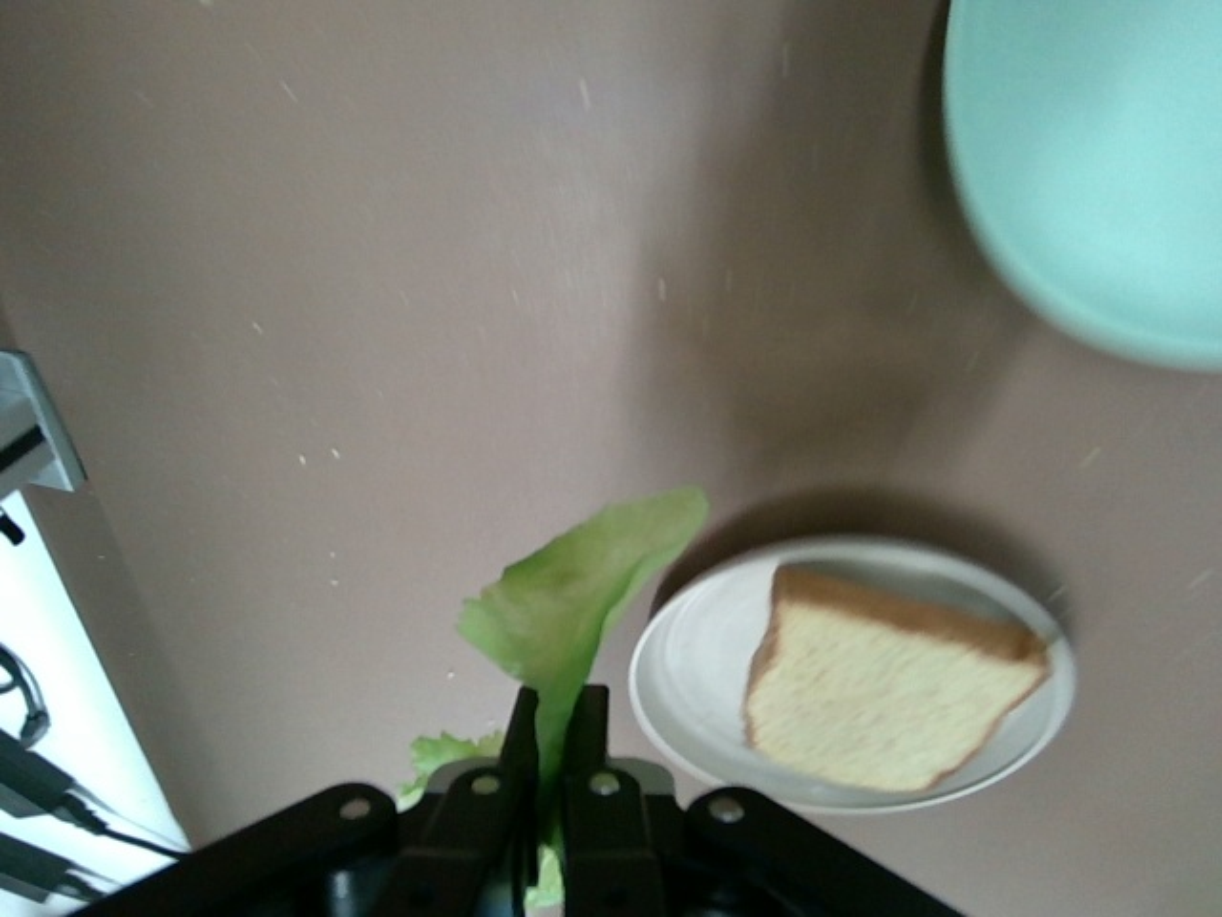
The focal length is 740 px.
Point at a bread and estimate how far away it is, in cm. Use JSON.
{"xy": [881, 688], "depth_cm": 32.3}
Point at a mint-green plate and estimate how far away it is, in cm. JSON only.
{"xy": [1083, 104], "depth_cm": 20.2}
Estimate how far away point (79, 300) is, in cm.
31.4
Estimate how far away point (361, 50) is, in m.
0.235
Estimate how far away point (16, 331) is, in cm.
33.0
